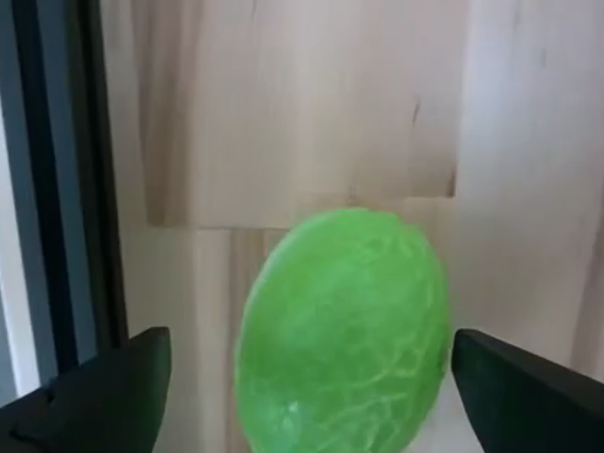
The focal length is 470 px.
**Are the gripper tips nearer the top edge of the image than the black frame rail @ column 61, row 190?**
no

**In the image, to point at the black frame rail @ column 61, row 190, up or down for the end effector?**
up

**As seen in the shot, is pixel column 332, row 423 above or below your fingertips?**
below

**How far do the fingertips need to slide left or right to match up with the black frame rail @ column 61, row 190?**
left by 6.5 cm

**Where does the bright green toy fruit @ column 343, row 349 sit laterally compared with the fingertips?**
right by 0.5 cm

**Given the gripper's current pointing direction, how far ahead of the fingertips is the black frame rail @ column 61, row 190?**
2.5 cm

